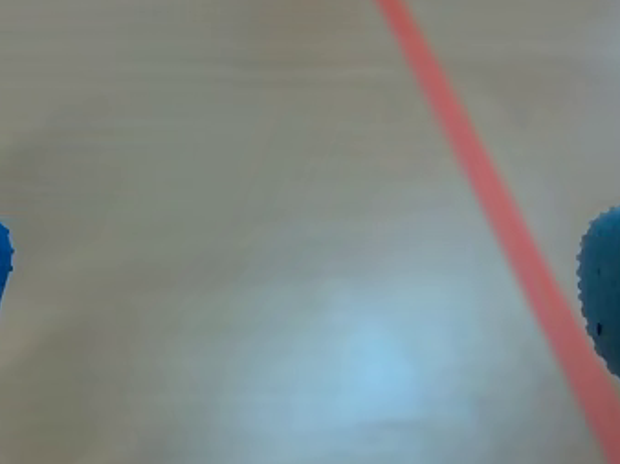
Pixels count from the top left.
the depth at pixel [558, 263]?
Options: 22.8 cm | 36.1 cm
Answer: 36.1 cm
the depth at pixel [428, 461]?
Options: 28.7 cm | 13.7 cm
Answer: 28.7 cm
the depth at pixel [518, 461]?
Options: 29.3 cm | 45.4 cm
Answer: 29.3 cm
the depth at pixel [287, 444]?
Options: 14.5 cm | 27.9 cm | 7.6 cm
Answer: 27.9 cm
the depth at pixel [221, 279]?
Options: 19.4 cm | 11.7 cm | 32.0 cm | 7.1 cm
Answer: 32.0 cm
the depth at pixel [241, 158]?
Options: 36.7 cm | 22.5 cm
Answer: 36.7 cm
